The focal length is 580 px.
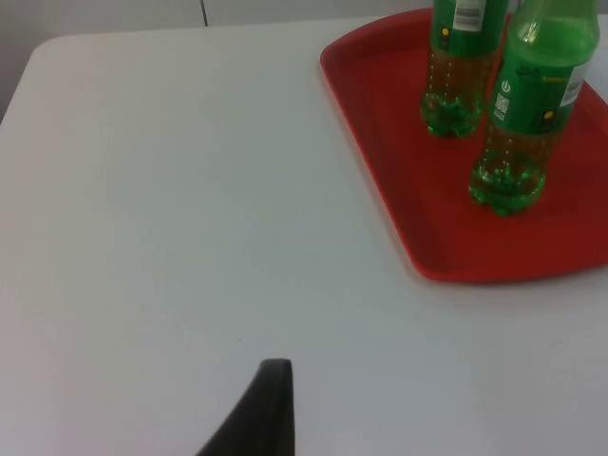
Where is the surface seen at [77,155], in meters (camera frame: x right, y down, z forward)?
(-0.231, -0.084, 0.590)

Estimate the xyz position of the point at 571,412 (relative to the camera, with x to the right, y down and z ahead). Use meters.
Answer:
(0.180, 0.119, 0.401)

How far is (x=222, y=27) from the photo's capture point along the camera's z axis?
738 millimetres

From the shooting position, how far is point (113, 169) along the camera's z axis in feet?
1.89

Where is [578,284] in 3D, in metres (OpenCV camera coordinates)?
(0.216, 0.037, 0.469)

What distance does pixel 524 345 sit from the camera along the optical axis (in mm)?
435

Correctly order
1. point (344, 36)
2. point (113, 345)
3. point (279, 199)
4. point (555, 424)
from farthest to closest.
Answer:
point (344, 36)
point (279, 199)
point (113, 345)
point (555, 424)

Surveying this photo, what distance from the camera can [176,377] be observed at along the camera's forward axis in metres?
0.43

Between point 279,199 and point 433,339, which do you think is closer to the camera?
point 433,339

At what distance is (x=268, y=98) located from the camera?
2.102 ft

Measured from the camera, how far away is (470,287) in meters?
0.47

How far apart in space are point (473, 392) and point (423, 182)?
211 mm

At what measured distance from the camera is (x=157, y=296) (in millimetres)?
474

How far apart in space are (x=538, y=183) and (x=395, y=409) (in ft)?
0.77

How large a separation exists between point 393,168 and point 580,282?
193mm

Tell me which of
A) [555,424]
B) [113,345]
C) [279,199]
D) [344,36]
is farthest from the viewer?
[344,36]

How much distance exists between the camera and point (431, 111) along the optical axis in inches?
22.66

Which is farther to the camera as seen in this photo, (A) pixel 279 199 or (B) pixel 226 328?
(A) pixel 279 199

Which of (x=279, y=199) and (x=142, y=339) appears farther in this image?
(x=279, y=199)

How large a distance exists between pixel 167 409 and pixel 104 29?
52.1 centimetres

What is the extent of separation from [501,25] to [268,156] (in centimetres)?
24.0

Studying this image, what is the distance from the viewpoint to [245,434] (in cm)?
8.5

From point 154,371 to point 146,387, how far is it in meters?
0.01
